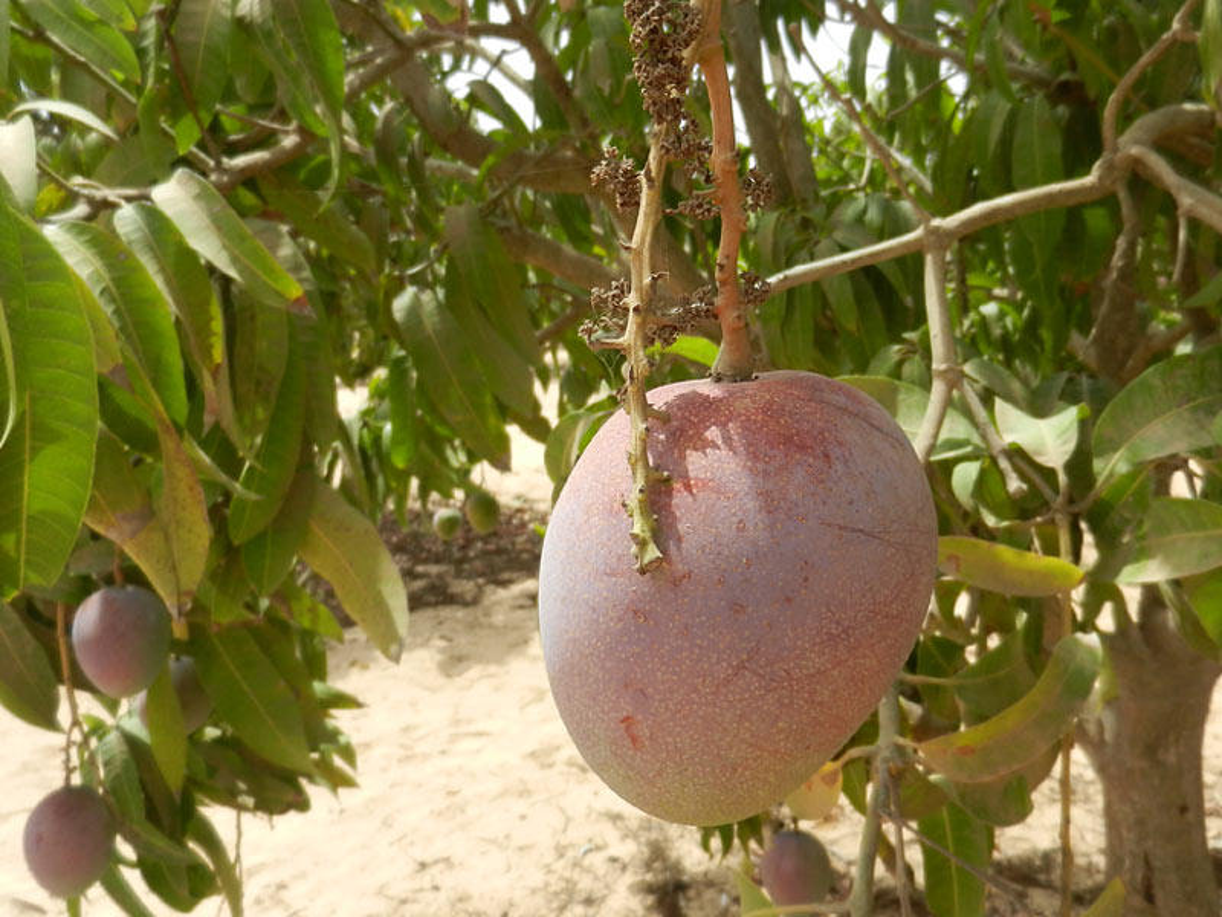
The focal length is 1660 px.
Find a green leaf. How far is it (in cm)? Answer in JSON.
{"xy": [182, 295], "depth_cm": 83.9}
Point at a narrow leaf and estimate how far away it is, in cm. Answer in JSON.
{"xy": [272, 457], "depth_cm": 101.3}
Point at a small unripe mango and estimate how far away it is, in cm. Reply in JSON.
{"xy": [69, 841], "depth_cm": 122.8}
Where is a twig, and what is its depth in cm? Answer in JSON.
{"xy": [937, 349], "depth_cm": 79.0}
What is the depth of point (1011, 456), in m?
0.851
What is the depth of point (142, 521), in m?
0.881
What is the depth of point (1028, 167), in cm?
117.2
